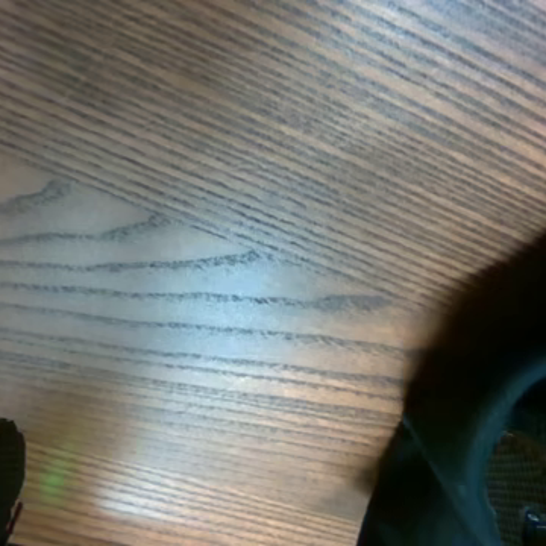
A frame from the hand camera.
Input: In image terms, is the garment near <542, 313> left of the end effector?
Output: No
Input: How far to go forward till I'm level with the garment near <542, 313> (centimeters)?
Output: 8.0 centimeters
